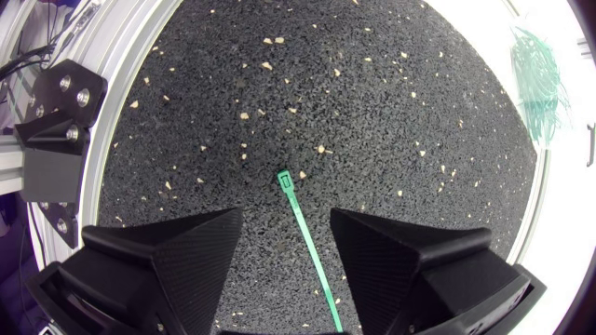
[INFO] point x=399, y=235 or the black mat @ x=373, y=121 in front: Point x=399, y=235
[INFO] estimated depth of point x=383, y=228: 2.8 inches
[INFO] nearer of point x=459, y=185 and point x=177, y=85: Point x=177, y=85
[INFO] the black mat @ x=373, y=121 → point x=147, y=106 length: 6.8 inches
[INFO] measured depth of point x=283, y=278: 5.9 inches
[INFO] d(point x=383, y=228, point x=177, y=85): 6.1 inches
